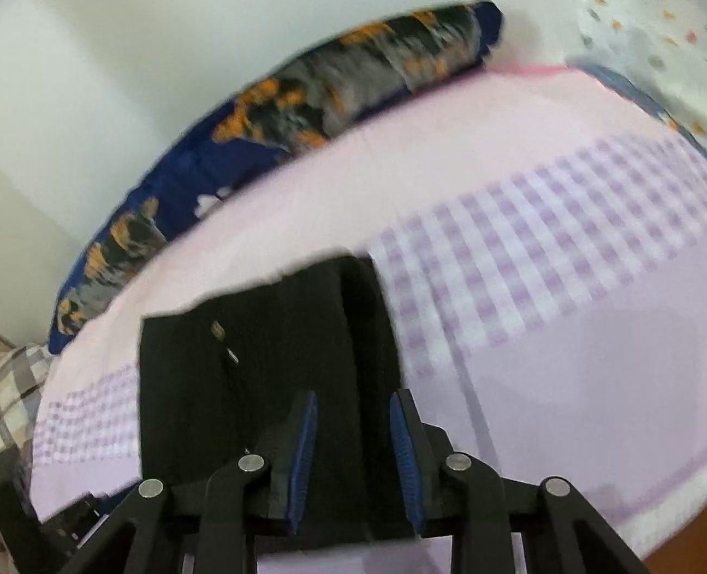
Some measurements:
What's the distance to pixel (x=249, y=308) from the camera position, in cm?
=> 21.2
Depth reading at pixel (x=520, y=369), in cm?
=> 17.4
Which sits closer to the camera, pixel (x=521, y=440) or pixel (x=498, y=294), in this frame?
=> pixel (x=521, y=440)
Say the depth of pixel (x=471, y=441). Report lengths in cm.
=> 16.3
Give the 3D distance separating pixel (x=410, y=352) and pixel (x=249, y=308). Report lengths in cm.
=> 10.9
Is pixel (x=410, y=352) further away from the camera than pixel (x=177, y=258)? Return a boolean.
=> false
